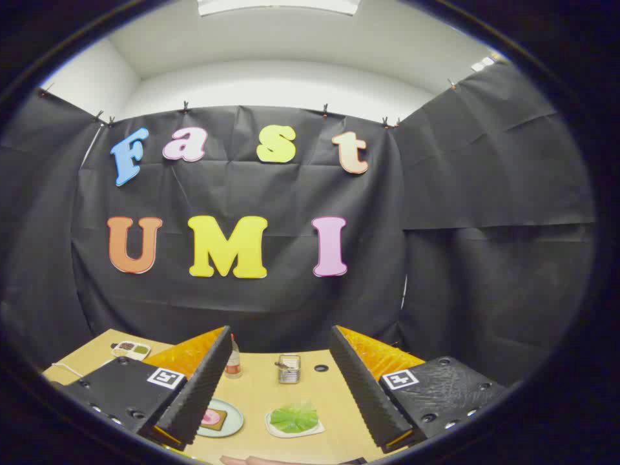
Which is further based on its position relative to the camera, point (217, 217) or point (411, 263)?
point (411, 263)

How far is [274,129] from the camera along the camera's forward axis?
0.929 metres

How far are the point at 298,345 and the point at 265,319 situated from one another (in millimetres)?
245

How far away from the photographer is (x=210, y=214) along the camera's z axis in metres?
0.837

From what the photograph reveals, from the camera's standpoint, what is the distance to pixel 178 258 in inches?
30.90

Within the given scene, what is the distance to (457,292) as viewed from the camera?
65.5cm

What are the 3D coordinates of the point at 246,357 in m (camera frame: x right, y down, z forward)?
(-0.247, 0.598, 0.683)

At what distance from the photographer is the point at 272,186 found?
91.8 centimetres

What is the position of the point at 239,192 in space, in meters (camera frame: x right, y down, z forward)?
(-0.309, -0.209, 0.877)

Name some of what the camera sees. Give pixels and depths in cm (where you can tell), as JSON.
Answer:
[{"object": "small bottle", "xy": [233, 361]}, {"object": "metal toaster", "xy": [289, 368], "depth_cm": 54.0}, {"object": "pale wooden table", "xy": [312, 400]}, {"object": "white tray", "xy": [274, 430]}, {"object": "plate", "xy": [232, 420]}]

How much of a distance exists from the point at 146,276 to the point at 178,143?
2.499ft

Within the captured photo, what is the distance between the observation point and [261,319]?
33.37 inches

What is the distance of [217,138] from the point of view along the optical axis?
2.816ft

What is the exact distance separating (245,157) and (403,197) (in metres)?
0.836

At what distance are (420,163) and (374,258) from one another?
1.971ft

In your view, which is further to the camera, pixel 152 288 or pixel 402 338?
pixel 402 338

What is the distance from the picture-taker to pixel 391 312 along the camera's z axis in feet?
3.115

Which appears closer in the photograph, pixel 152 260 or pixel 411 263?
pixel 152 260
